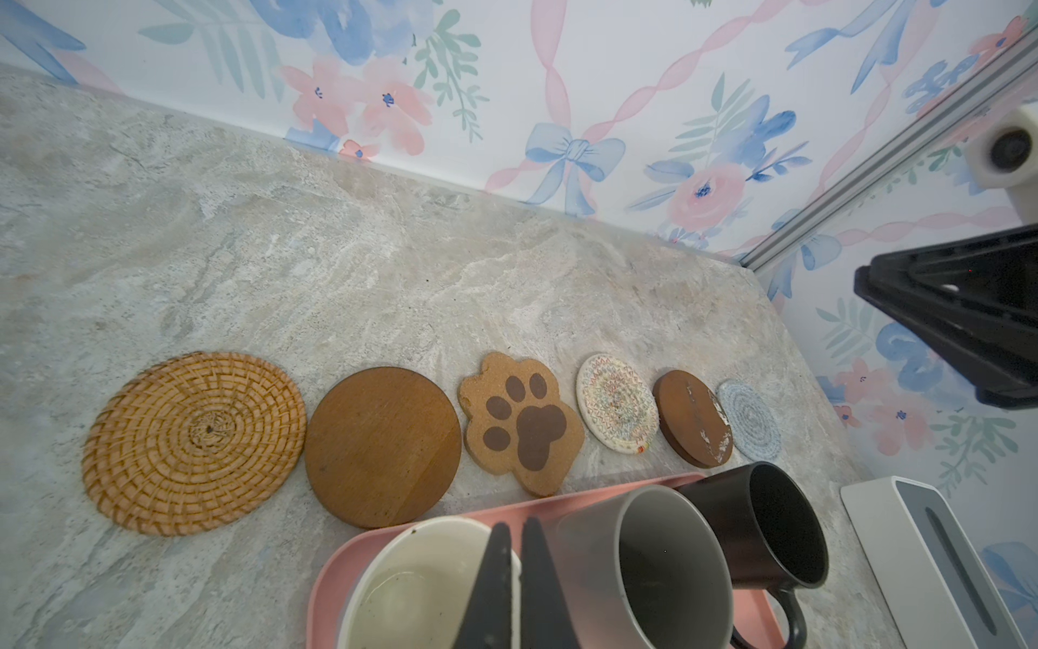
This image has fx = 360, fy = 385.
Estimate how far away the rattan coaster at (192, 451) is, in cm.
21.8
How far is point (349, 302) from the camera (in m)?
0.318
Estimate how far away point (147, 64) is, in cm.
32.7
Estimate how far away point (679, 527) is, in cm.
22.7
